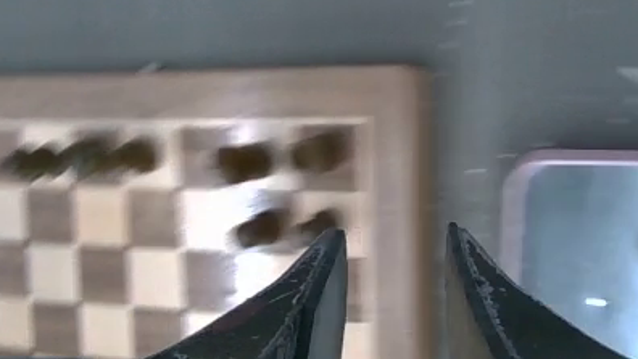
Would a gripper nudging the board at (99, 269) straight to the image's closest side edge push it right or left?

left

To push the board at (99, 269) off the nearer of the photo's left and right edges, which side of it do I poke, left or right?

right

Which side of the dark pawn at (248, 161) is its far side from the gripper, right or left, as the camera sees it?

left

